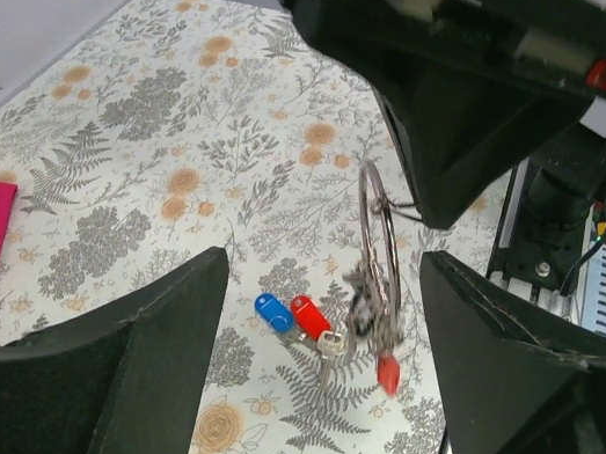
**Please say distance from gripper finger tip until the blue key at 269,308.**
From the fingertips, the distance to the blue key at 269,308 comes to 31.2 cm.

**Where along the depth axis is the red key at 308,316, counting from the camera?**
In camera coordinates, the red key at 308,316 has a depth of 43.3 cm.

**left shift needed to align gripper with the red key at 308,316?**
Yep.

